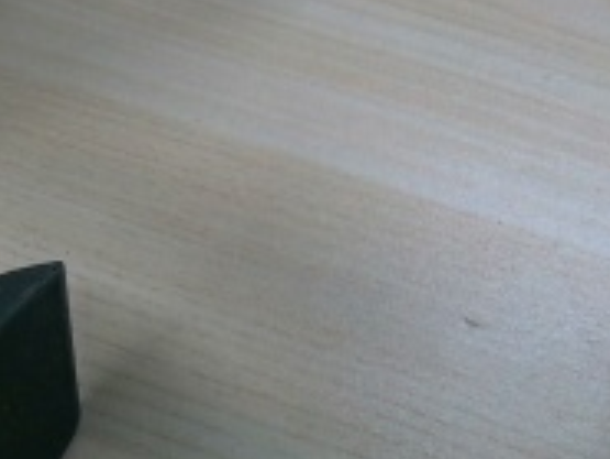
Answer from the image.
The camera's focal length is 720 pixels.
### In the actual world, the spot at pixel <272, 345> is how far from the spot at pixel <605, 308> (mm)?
50 mm

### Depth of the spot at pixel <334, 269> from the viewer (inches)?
4.3 in

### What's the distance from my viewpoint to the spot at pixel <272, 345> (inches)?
4.1 in

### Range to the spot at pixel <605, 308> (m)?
0.105 m

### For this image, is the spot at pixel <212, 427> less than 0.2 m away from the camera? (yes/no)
yes

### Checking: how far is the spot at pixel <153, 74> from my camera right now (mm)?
130 mm

